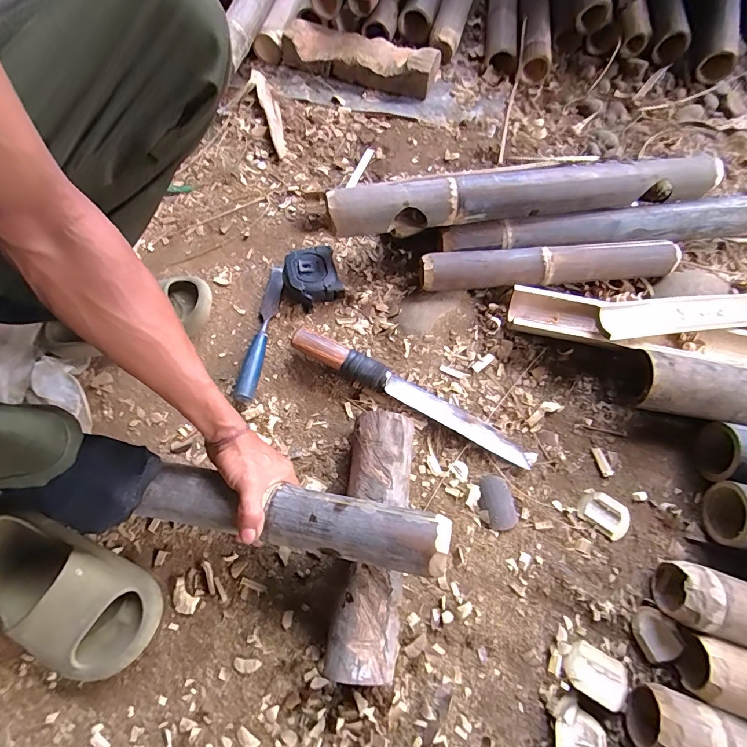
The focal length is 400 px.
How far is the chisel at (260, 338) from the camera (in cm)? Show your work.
Endpoints: (281, 267), (239, 404)
Real size: about 20.7 cm
Size in pixels = sqrt((281 - 239)^2 + (404 - 267)^2) = 143 px
Depth = focal length * real size / size in pixels = 400 * 20.7 / 143 = 57.9 cm
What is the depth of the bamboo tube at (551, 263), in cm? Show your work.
Endpoints: (422, 274), (680, 259)
Real size: about 38.8 cm
Size in pixels = sqrt((680 - 422)^2 + (274 - 259)^2) = 258 px
Depth = focal length * real size / size in pixels = 400 * 38.8 / 258 = 60.2 cm
